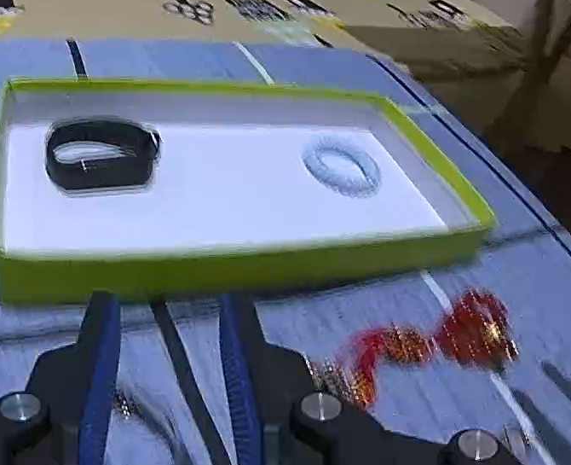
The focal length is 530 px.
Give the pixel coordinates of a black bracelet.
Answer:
(103, 158)

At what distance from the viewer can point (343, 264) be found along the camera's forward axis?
264 mm

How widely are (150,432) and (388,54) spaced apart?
0.713 meters

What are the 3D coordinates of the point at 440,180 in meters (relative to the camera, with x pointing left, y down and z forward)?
(-0.108, -0.033, 0.353)

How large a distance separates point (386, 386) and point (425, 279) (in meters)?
0.084

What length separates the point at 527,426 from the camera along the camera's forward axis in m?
0.239

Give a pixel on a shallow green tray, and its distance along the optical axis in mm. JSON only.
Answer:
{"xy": [244, 266], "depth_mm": 234}

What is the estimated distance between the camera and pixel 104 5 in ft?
2.167

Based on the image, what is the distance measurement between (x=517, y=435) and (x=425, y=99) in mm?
354

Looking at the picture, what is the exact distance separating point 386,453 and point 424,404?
176mm

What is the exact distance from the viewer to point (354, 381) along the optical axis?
0.748 feet

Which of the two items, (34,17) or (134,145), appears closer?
(134,145)

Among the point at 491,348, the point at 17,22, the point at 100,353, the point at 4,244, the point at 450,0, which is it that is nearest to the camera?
the point at 100,353

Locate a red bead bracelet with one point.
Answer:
(472, 326)

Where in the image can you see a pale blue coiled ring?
(340,166)

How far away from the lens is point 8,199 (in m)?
0.246

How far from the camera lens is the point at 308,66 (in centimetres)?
47.5

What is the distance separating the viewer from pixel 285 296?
0.844 ft

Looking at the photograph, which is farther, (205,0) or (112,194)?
(205,0)

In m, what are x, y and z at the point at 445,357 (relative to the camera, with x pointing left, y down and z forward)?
(-0.085, 0.065, 0.261)

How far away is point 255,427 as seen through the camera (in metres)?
0.080
